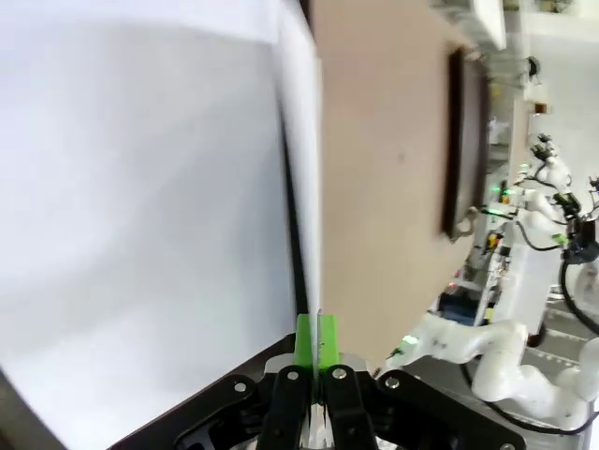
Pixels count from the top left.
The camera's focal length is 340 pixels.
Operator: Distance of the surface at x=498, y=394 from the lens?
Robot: 28.3 inches
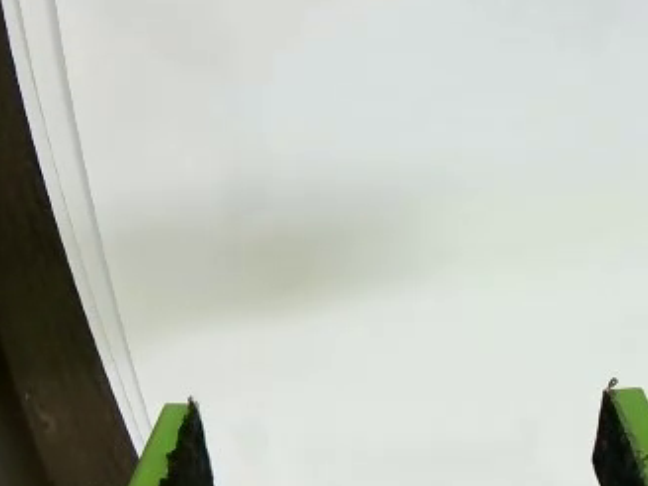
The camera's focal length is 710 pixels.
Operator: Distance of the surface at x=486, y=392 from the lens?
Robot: 9.9 inches
